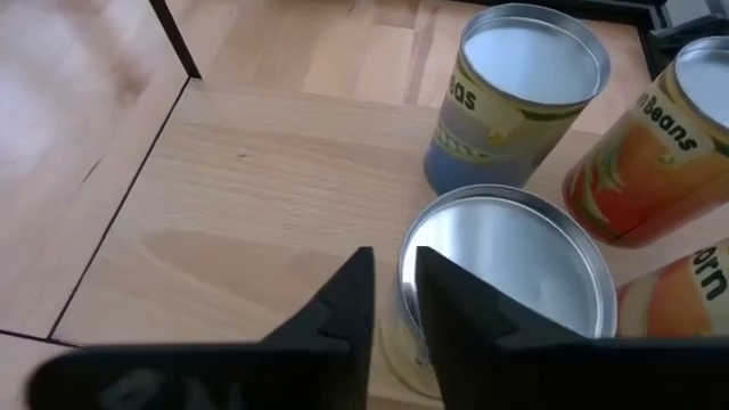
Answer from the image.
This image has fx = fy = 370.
1. What 3D move, in the hand's own frame, puts the fingertips on the orange-labelled can located at (672, 302)? Tell me briefly.
11.4 centimeters right, 3.3 centimeters down and 2.9 centimeters forward, gripper frame.
